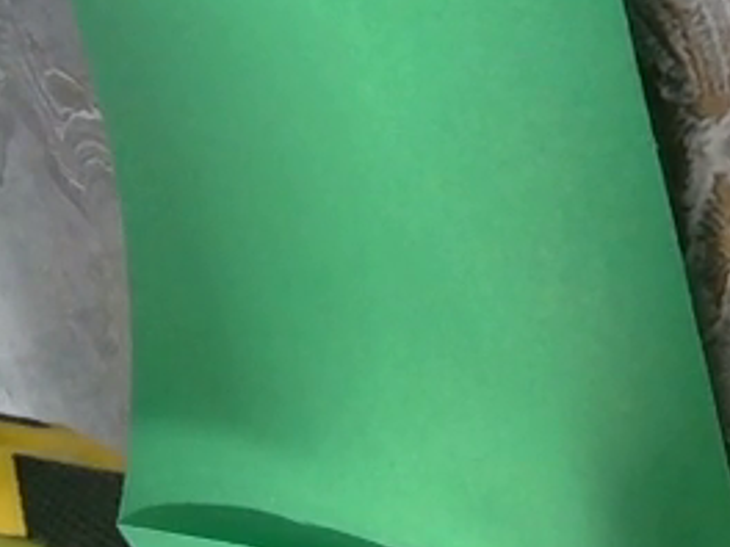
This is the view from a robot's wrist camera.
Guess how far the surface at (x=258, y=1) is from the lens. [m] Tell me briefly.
Around 0.120 m.
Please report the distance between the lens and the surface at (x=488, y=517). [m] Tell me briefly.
Estimated at 0.108 m.
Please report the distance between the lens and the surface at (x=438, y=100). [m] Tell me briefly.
Looks like 0.100 m.
